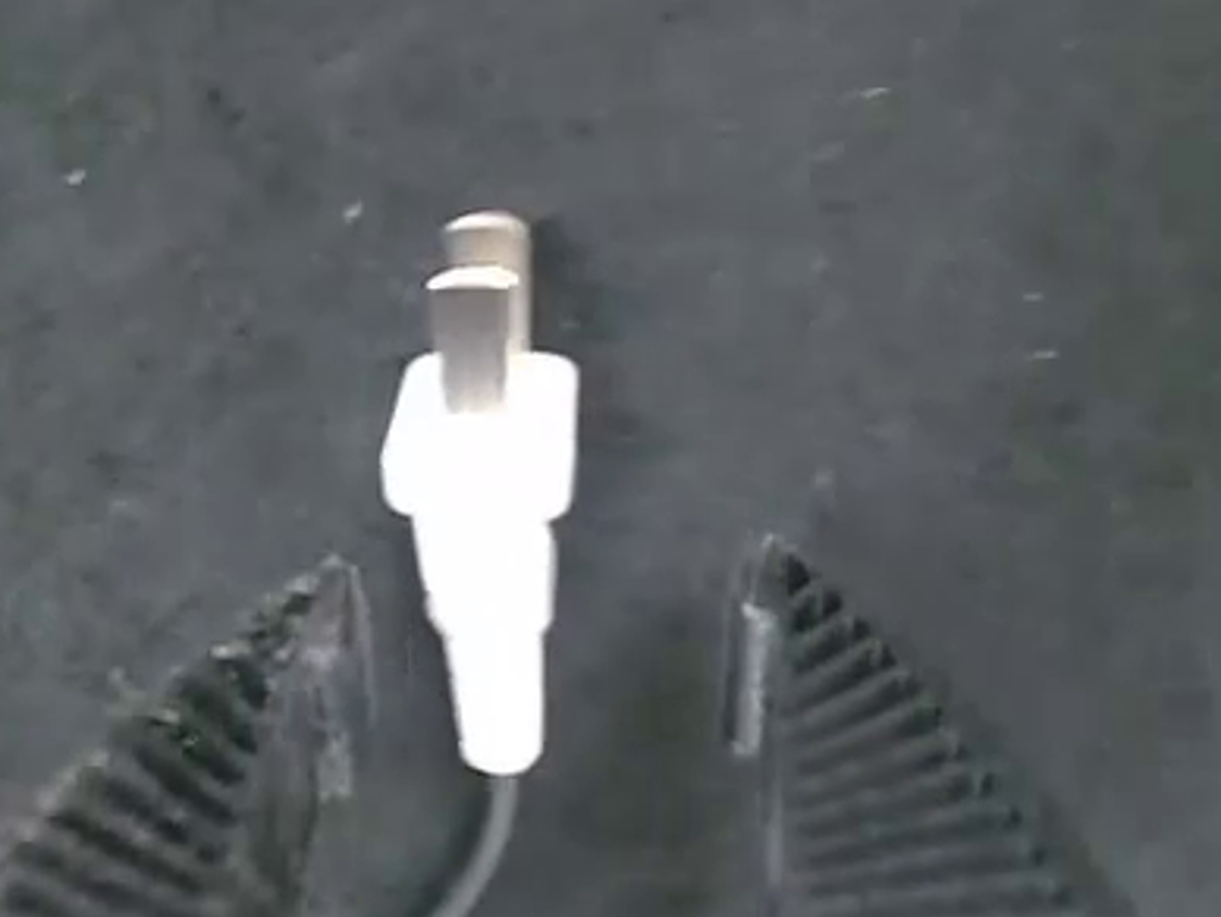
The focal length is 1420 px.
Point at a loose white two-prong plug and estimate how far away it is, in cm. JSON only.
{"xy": [475, 472], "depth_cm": 11.8}
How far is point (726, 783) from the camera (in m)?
0.149
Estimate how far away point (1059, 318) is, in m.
0.139
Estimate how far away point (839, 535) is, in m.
0.143
